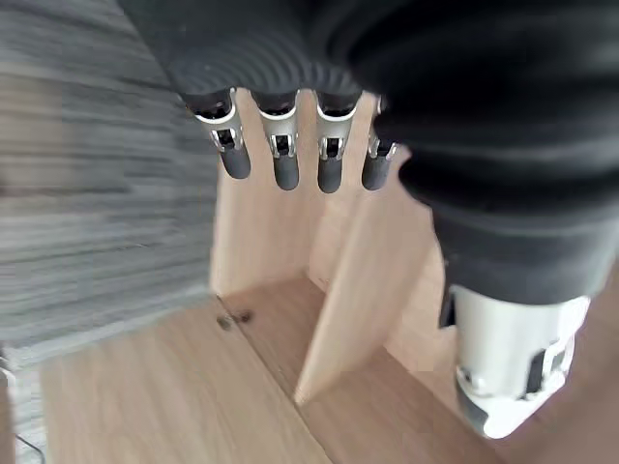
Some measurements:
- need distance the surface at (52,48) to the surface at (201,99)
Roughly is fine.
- Straight line: 24 in.
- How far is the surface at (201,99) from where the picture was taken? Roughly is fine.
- It's roughly 4 in from the lens.
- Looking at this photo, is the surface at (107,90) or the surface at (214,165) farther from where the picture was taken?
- Farther: the surface at (214,165)
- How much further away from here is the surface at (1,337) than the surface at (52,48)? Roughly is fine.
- Looks like 6 in.
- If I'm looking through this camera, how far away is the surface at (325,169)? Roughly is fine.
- It's roughly 7 in from the lens.
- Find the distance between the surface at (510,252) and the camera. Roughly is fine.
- Looks like 2 in.
